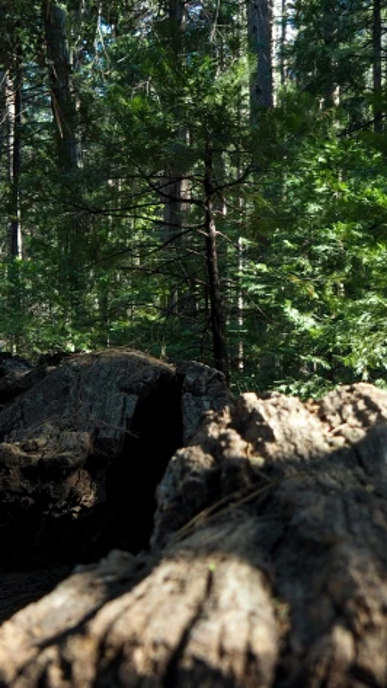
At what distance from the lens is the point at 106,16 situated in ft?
29.0

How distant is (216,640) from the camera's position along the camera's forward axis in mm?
1212

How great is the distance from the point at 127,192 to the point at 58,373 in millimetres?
2100

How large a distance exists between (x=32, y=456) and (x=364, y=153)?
5.27 metres

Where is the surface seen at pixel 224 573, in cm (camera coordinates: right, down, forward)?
(6, 44, 142)

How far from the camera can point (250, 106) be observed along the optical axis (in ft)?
24.2

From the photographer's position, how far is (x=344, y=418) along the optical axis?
223 centimetres

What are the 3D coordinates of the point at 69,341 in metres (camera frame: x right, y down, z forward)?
(-1.57, -0.04, 9.29)

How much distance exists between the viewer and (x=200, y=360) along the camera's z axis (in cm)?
725

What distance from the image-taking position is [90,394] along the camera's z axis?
4722mm

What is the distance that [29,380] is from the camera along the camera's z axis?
520 centimetres

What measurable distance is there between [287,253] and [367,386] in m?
4.97

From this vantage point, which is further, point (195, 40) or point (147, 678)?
point (195, 40)

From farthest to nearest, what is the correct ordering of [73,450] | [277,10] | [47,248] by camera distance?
[277,10] > [47,248] > [73,450]

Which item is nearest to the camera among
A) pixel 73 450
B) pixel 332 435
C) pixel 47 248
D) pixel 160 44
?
pixel 332 435

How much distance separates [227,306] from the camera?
706 cm

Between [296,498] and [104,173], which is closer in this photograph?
[296,498]

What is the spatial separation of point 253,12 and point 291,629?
13934mm

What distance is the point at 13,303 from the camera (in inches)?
426

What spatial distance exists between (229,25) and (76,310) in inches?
187

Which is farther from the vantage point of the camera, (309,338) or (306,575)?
(309,338)

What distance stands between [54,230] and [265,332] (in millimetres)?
3531

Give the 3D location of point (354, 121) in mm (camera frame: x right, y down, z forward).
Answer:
(2949, -4087, 13165)
